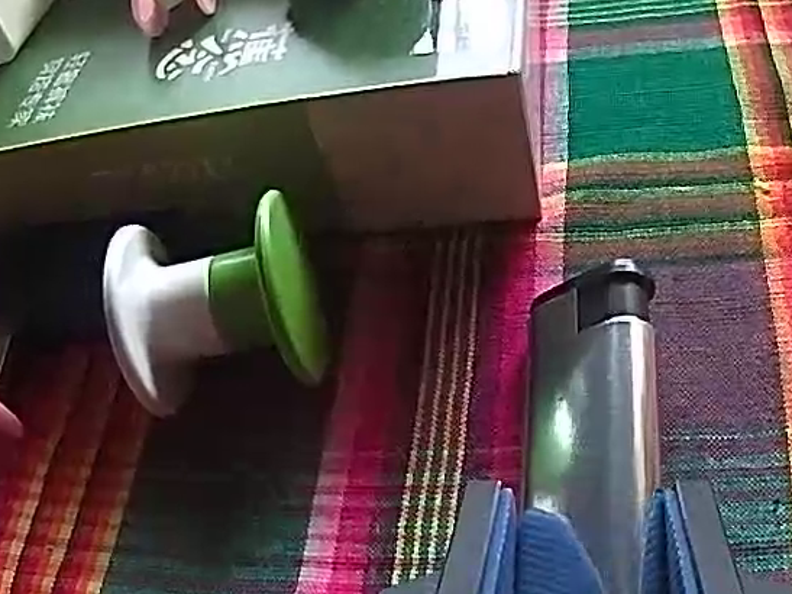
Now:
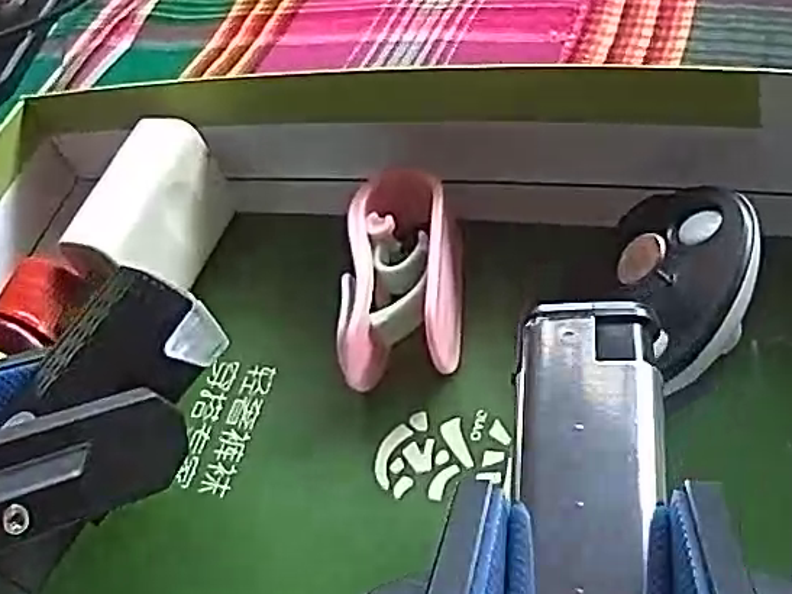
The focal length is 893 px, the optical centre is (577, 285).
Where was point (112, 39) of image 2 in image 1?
out of view
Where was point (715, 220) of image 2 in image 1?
out of view
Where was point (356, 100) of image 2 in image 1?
out of view
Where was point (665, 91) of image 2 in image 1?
out of view
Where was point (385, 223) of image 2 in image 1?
out of view
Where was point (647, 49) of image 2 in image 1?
out of view
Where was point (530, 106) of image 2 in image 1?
out of view
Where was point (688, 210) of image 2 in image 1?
out of view
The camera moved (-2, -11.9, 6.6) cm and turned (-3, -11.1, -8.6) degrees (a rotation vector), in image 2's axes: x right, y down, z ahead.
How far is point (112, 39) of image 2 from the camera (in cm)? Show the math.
In image 1: out of view, so can't triangulate
Estimated depth ≈ 28.5 cm
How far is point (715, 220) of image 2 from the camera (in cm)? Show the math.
In image 1: out of view, so can't triangulate
Estimated depth ≈ 16.2 cm
